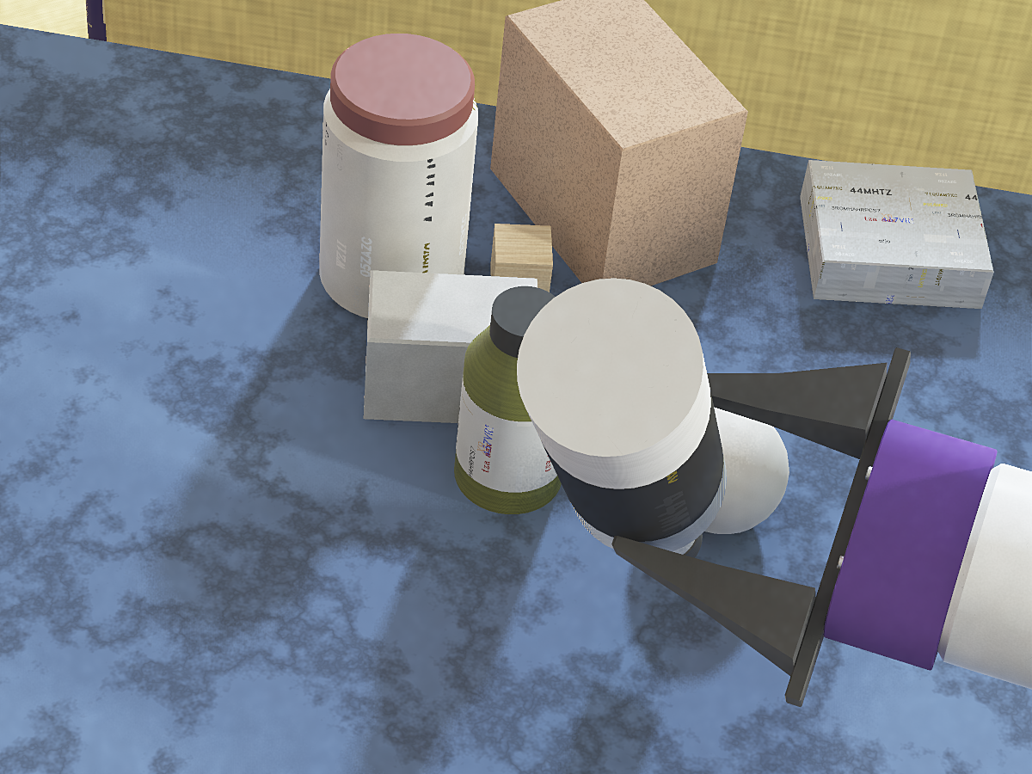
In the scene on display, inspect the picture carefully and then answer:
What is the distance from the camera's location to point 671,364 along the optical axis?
2.347 feet

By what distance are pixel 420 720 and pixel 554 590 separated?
8.9 cm

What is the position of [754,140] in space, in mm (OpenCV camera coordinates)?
(172, -178, 1621)

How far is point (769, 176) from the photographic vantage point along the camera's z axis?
3.794ft

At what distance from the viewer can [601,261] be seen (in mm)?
1063

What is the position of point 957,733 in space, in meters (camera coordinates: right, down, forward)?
(0.182, 0.143, 0.925)

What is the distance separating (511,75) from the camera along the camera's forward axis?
3.562 ft

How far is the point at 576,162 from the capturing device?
3.457 ft

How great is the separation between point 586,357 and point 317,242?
1.304ft

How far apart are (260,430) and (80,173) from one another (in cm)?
19.4

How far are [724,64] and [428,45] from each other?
60.4cm

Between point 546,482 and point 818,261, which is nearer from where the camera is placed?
point 546,482

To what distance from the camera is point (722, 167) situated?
1056mm

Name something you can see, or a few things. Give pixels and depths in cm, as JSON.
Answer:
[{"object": "block", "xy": [424, 340], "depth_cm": 98.2}, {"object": "bottle", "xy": [499, 416], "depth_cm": 94.2}]

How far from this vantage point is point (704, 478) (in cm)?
78.5

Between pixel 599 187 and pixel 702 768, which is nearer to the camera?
pixel 702 768

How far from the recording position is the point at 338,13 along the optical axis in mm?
1598

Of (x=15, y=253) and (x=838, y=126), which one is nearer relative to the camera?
(x=15, y=253)
